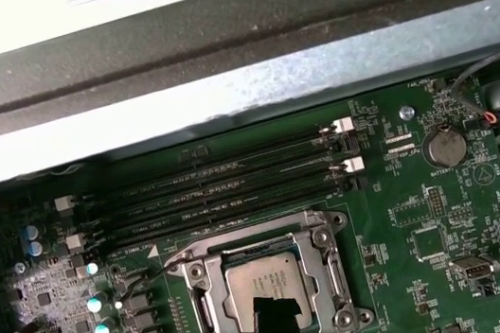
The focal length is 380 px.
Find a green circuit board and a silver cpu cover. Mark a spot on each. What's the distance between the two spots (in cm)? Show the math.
Green circuit board: at (420, 216), depth ≈ 20.5 cm
Silver cpu cover: at (226, 269), depth ≈ 19.9 cm
Gap in the image plane ≈ 11.0 cm
Depth gap = 20.5 − 19.9 = 0.6 cm
Distance = √(gap in the image plane² + depth gap²) = √(11.0² + 0.6²) = 11.0 cm
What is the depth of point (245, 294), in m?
0.197
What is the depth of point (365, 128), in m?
0.205
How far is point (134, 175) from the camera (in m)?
0.204
